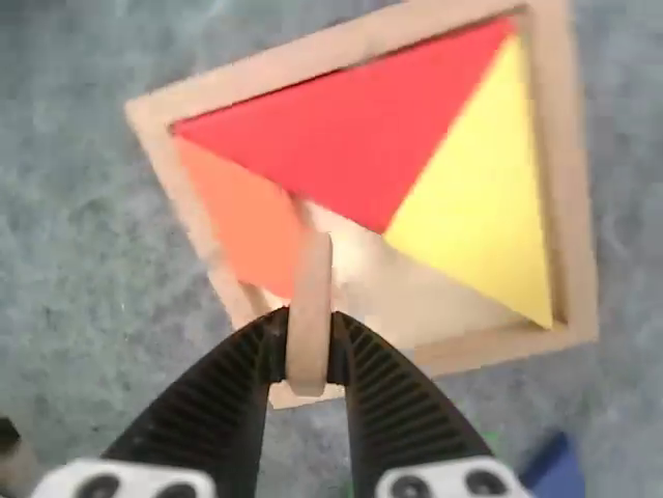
the surface at (397,333) depth beyond the yellow triangle at (487,217): 2.6 centimeters
camera range to the red triangle at (363,134): 13.8 centimeters
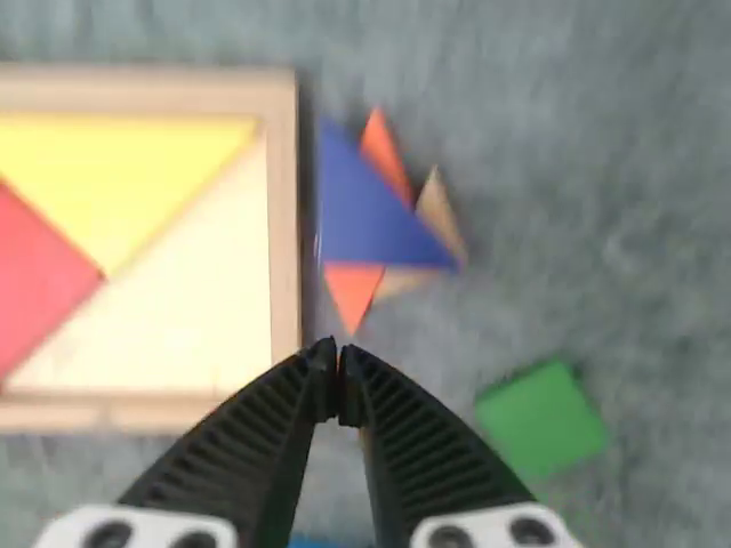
camera range to the square wooden tray at (284,206): 17.3 centimeters
